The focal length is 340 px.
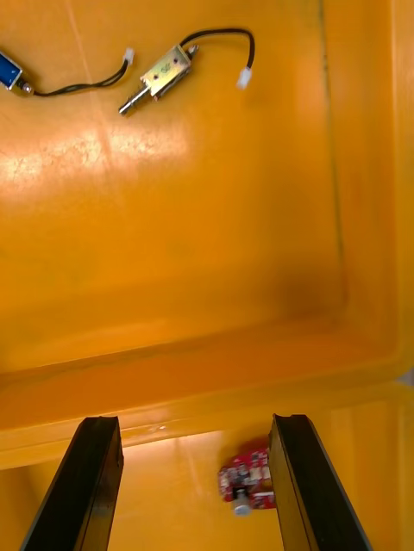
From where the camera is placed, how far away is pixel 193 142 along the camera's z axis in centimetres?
22.8

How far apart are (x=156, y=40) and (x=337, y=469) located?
1.246ft

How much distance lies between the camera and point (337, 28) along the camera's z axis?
7.76 inches

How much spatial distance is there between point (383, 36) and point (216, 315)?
19.7 cm

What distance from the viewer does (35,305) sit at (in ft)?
0.853

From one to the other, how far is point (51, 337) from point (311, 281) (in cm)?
20.9

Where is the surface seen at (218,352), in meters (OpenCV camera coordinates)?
(0.015, 0.062, 0.248)

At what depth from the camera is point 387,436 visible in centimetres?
24.9

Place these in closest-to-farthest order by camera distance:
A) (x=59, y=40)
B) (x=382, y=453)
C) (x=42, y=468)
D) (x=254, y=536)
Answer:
(x=59, y=40) < (x=382, y=453) < (x=42, y=468) < (x=254, y=536)

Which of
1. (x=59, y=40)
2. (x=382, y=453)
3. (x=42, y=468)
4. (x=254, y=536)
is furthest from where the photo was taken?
(x=254, y=536)

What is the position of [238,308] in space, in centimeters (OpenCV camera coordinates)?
(3.1, 3.2, 26.4)

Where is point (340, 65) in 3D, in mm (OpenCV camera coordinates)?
(86, -122, 203)

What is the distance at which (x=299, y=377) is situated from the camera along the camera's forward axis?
20.8 centimetres

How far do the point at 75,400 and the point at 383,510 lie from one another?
0.275 m

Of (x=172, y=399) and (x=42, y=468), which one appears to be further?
(x=42, y=468)

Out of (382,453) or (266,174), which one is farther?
(382,453)

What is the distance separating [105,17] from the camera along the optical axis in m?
0.206

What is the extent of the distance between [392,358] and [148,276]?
6.74 inches

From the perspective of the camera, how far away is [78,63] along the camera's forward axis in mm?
213

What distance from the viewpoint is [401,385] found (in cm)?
21.1

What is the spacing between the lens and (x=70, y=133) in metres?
0.225

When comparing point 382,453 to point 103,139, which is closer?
point 103,139

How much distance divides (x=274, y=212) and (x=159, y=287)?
102 millimetres
